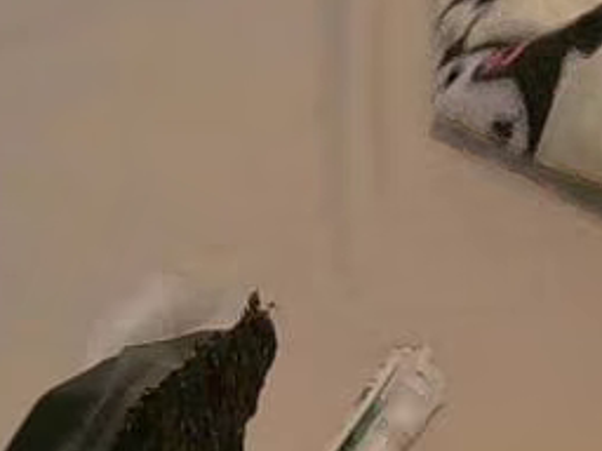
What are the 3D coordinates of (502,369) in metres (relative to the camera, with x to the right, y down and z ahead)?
(0.091, 0.066, 0.421)

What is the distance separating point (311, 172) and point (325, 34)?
5.06 inches

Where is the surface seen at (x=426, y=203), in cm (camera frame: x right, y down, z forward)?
(6.7, -1.1, 50.0)

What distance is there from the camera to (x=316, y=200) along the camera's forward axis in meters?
0.511

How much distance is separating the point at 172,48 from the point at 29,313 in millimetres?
215

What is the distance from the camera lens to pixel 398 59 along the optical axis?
58.7 cm

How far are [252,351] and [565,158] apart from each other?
1.270 ft

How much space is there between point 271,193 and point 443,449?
18.1 centimetres

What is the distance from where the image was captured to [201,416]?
0.304 ft

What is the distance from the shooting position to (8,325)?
18.62 inches

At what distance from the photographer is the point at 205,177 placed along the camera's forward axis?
0.532 metres

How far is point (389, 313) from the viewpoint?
0.451m

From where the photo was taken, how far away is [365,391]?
0.419 metres

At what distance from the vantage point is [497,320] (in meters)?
0.440

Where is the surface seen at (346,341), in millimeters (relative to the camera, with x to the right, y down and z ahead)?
(22, 55, 443)

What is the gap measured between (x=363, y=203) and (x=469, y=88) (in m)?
0.083

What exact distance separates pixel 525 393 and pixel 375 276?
0.099 m

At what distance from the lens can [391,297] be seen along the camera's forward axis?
459 mm
